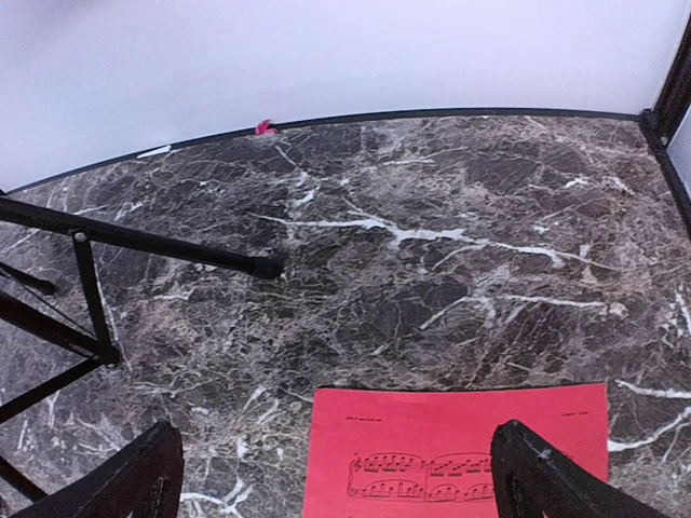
<question>What distance is the red music sheet @ (454, 453) from the camera at?
A: 43.2 cm
B: 21.2 cm</question>
<answer>B</answer>
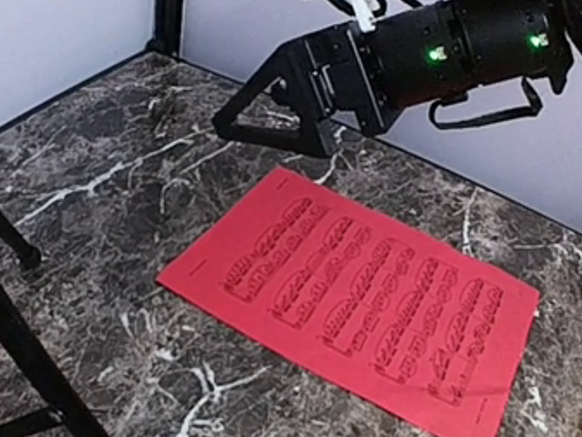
<question>What distance is the red music sheet @ (354, 303) from the camera at?
A: 86.7 cm
B: 152.2 cm
C: 49.4 cm</question>
<answer>C</answer>
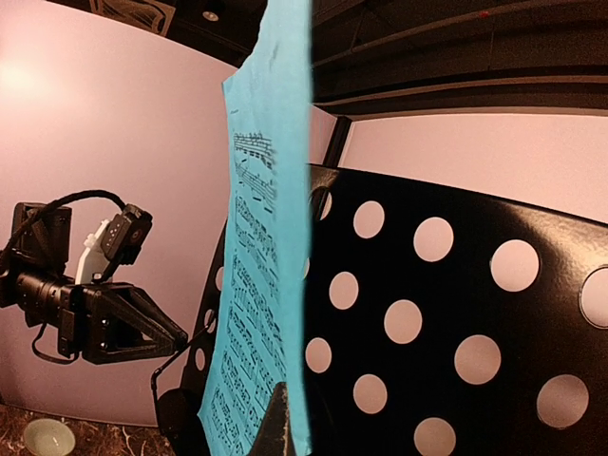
<question>What distance is the black perforated desk @ (456, 286) from the camera at?
A: 21.2 cm
B: 13.4 cm</question>
<answer>B</answer>
